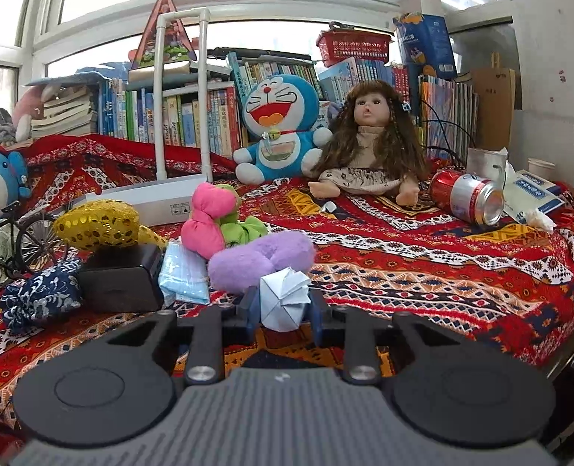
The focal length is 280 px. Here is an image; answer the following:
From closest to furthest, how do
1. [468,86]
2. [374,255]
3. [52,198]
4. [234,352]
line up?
[234,352] < [374,255] < [52,198] < [468,86]

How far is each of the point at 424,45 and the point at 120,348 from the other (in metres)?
0.912

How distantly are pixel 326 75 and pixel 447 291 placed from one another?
684 millimetres

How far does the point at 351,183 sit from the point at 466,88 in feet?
1.986

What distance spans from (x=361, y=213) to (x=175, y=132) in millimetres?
492

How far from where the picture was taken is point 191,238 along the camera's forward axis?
24.1 cm

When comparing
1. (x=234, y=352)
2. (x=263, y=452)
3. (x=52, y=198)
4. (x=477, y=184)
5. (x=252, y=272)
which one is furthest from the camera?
(x=52, y=198)

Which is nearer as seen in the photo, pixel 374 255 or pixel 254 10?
pixel 374 255

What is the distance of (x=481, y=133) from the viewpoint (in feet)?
2.164

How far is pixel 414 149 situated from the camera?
1.317 ft

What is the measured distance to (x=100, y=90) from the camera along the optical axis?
1.606ft

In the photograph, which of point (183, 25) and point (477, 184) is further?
point (183, 25)

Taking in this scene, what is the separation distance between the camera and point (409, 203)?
37.8cm

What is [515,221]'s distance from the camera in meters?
0.328

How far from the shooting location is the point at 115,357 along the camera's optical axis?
55 millimetres

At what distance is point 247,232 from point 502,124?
77.0cm

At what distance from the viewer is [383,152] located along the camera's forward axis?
43.6 cm

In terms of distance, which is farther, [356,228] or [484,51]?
[484,51]

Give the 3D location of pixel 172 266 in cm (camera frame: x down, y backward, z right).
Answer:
(2.7, -20.9, -9.2)

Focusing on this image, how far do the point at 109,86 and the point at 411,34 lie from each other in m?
0.844

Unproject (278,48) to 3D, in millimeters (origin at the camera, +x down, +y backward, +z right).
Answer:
(-622, -786, -29)

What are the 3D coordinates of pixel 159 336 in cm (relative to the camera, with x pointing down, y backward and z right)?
(3.0, -7.0, -3.7)

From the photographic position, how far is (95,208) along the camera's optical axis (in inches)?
6.70
